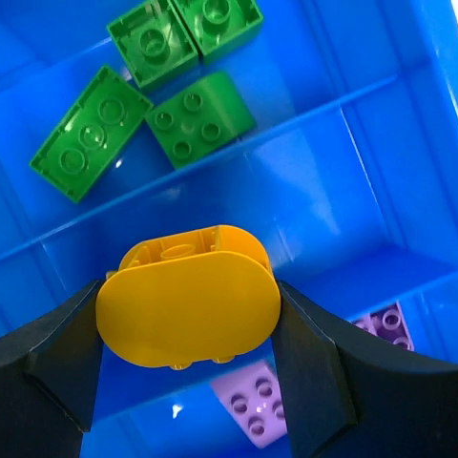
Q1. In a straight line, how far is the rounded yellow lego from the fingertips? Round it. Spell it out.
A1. One inch

